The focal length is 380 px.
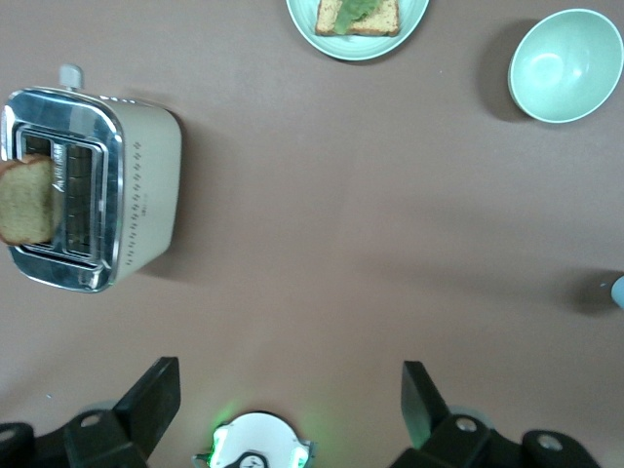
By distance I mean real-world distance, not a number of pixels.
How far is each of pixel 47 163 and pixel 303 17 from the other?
1.268 feet

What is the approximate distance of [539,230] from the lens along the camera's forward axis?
0.59m

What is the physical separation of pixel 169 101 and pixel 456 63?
0.44 m

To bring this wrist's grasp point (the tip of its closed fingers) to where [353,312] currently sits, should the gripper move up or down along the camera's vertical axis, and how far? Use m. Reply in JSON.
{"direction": "down", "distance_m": 0.067}

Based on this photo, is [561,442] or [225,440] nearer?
[561,442]

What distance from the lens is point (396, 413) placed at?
0.71 meters

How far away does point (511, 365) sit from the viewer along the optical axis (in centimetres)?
65.7

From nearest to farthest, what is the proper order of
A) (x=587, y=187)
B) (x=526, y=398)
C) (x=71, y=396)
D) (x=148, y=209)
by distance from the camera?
1. (x=148, y=209)
2. (x=587, y=187)
3. (x=526, y=398)
4. (x=71, y=396)

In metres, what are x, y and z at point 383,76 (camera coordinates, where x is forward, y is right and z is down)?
(0.553, 0.101, -0.237)

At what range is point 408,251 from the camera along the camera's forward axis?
62.0cm

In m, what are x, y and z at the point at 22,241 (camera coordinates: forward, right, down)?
(0.465, -0.363, 0.004)

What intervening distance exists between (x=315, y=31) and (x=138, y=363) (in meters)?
0.67

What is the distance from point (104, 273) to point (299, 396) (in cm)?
42.2

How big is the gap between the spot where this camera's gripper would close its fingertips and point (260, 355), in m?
0.57

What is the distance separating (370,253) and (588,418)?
19.55 inches

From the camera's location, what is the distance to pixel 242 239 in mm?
643

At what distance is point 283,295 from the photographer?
0.66 metres

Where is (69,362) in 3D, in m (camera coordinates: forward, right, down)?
(0.749, -0.491, 0.248)

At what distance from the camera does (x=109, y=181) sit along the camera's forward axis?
0.45 metres

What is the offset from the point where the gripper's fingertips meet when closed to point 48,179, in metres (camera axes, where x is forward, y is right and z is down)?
(0.298, -0.319, -0.134)

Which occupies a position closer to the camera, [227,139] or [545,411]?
[227,139]

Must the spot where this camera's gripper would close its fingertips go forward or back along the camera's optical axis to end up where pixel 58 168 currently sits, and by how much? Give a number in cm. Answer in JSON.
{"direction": "forward", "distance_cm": 29.3}

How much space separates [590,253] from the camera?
59.2cm

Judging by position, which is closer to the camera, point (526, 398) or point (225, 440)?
point (526, 398)

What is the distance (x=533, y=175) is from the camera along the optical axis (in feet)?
1.87

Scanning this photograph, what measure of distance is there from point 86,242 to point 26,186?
91 millimetres

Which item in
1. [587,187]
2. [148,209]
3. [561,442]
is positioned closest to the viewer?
[561,442]
